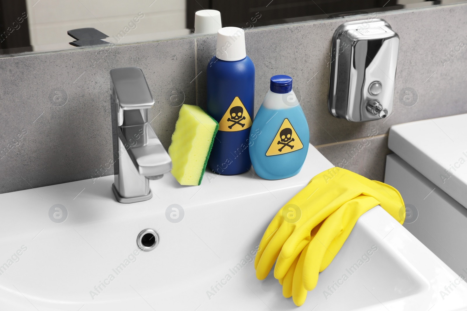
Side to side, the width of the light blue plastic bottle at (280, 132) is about 81 millimeters.
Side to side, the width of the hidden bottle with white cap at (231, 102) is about 65 millimeters.
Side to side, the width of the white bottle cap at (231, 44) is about 47 millimeters.
